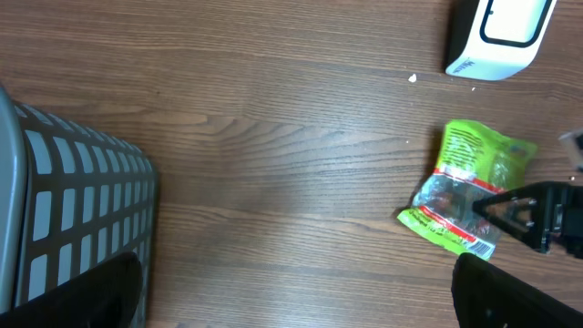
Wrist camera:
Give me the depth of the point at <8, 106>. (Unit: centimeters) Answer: 13.5 cm from the camera.
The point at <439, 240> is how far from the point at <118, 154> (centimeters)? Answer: approx 39.3 cm
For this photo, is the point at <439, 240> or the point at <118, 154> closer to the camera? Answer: The point at <118, 154> is nearer the lens.
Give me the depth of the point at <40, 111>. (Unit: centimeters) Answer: I'd estimate 19.6 cm.
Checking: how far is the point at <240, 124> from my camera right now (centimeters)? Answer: Estimated at 40.5 cm.
